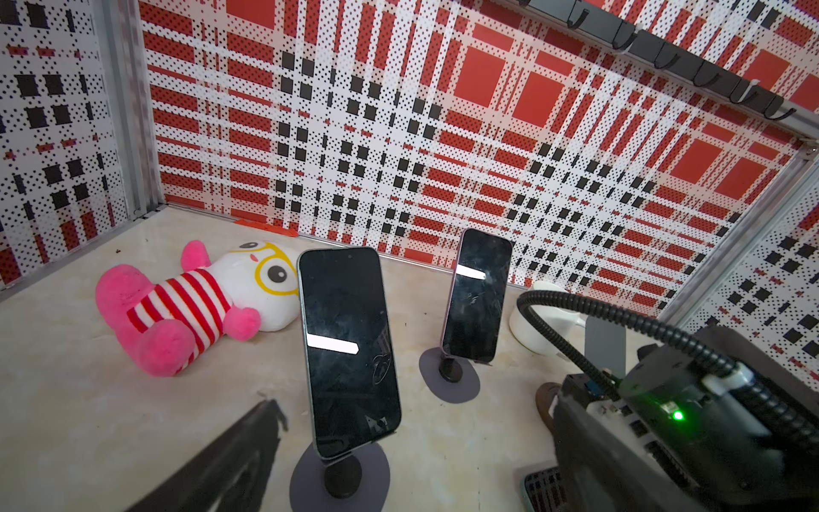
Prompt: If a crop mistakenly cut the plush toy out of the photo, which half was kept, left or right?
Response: Right.

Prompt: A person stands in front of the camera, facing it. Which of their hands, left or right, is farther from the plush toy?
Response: Left.

